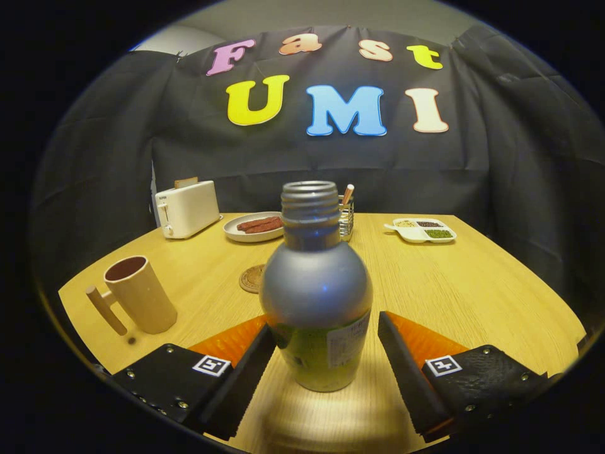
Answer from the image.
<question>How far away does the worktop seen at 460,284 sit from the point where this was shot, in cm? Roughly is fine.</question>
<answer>25 cm</answer>
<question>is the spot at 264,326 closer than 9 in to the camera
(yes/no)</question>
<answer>yes</answer>
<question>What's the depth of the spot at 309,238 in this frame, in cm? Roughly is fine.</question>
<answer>10 cm</answer>
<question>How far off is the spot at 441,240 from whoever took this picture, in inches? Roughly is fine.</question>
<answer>15 in</answer>
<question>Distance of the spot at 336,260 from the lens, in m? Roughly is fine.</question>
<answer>0.10 m</answer>
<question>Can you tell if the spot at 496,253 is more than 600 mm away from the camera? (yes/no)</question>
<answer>no</answer>
